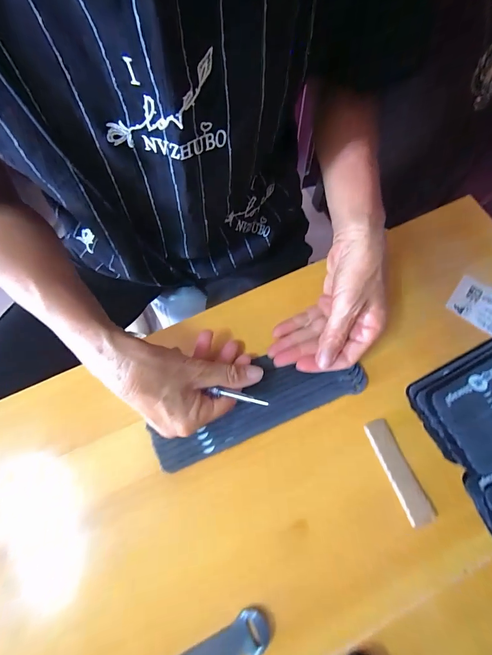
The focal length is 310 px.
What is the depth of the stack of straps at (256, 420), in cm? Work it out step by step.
Endpoints: (155, 454), (362, 366)
True size ≈ 21.2 cm
Apparent size = sqrt((362 - 155)^2 + (454 - 366)^2) = 225 px
Depth = focal length * true size / apparent size = 310 * 21.2 / 225 = 29.2 cm
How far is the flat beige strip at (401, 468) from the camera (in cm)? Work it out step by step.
Endpoints: (373, 420), (426, 525)
True size ≈ 10.2 cm
Apparent size = sqrt((426 - 373)^2 + (525 - 420)^2) = 118 px
Depth = focal length * true size / apparent size = 310 * 10.2 / 118 = 26.8 cm
